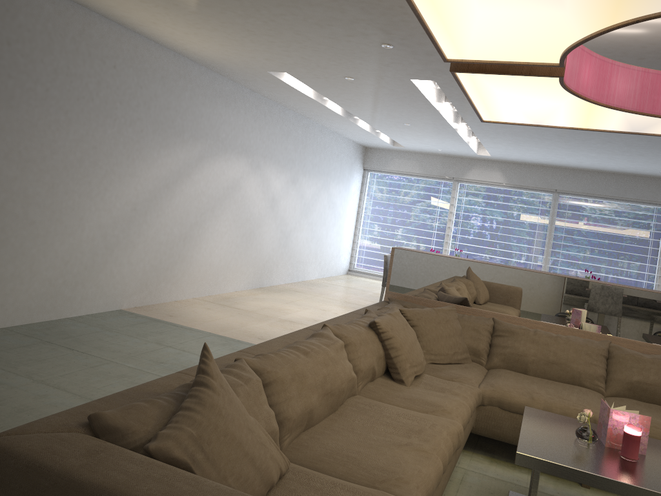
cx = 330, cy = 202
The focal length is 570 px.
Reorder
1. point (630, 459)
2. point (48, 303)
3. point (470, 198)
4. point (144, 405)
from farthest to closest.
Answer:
point (470, 198) → point (48, 303) → point (630, 459) → point (144, 405)

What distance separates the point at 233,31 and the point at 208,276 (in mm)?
3095

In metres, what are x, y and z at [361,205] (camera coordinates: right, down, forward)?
(0.60, 0.04, 11.21)

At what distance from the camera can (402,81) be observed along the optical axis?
5.37 metres

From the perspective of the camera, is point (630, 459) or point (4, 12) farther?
point (4, 12)

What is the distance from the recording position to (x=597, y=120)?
308 centimetres

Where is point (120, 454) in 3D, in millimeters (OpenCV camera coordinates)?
(-459, 549, 1247)

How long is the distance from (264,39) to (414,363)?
2.89 meters

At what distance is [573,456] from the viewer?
221cm

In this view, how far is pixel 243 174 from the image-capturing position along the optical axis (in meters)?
7.03

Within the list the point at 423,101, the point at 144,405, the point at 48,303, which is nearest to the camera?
the point at 144,405

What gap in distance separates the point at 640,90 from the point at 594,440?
1.63 meters

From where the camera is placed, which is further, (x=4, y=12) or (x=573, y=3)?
(x=4, y=12)

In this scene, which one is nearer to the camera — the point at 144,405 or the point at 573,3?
the point at 144,405

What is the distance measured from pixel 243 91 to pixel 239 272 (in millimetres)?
2268

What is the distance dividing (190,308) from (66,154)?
208 centimetres

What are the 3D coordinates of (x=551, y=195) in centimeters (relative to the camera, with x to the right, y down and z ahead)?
(388, -14, 1002)

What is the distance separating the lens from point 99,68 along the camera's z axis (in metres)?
4.70

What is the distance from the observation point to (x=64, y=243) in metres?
4.62

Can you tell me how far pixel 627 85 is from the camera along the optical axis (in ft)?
9.01

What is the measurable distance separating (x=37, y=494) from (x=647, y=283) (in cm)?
1010

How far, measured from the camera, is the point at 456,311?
3.69 meters

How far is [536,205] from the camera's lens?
10.1 meters
